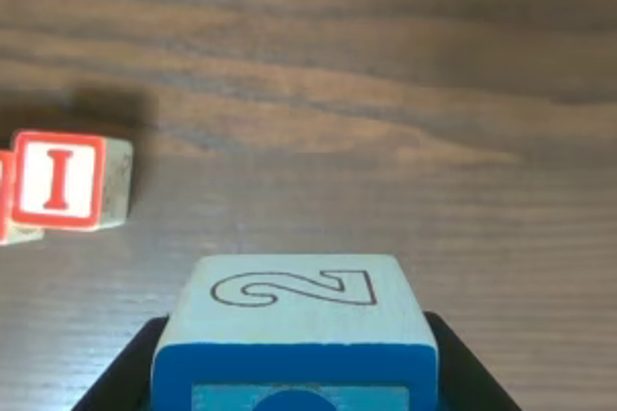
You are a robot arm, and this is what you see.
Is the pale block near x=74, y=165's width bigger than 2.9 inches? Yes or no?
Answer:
no
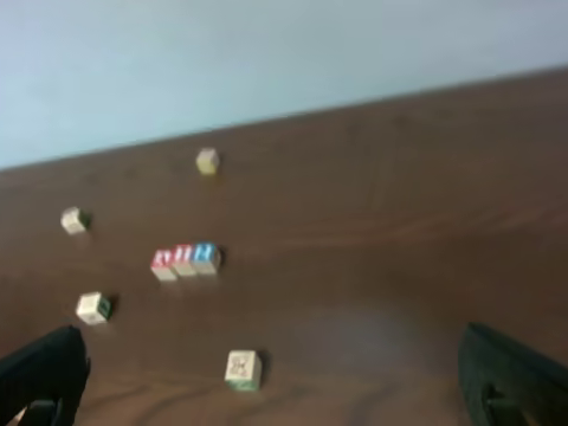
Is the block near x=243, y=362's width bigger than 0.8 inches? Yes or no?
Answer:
yes
